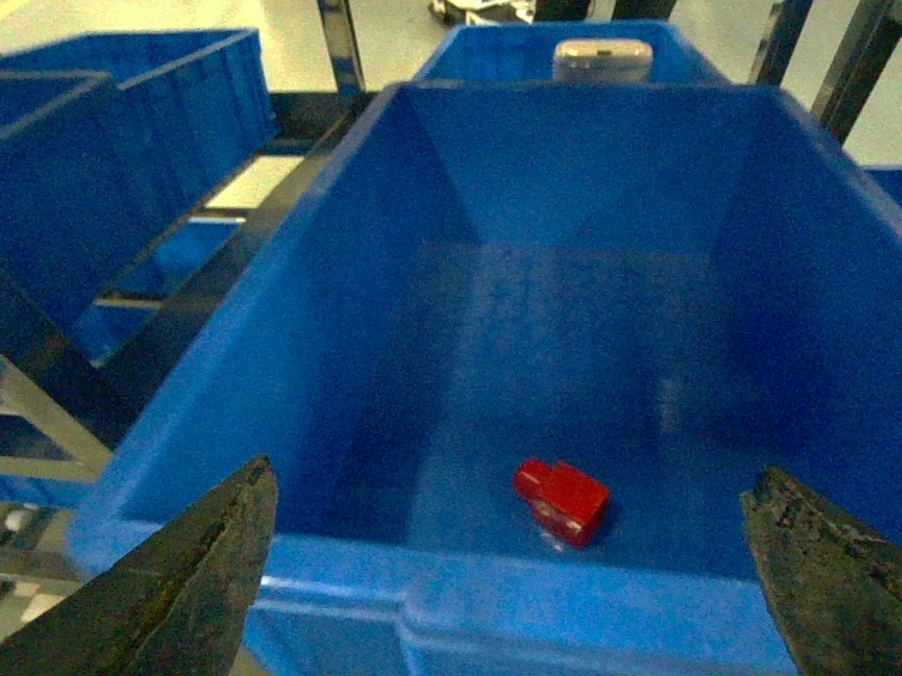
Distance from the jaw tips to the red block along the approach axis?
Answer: approx. 17.8 cm
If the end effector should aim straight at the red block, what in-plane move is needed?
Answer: right 4.7 cm and down 18.3 cm
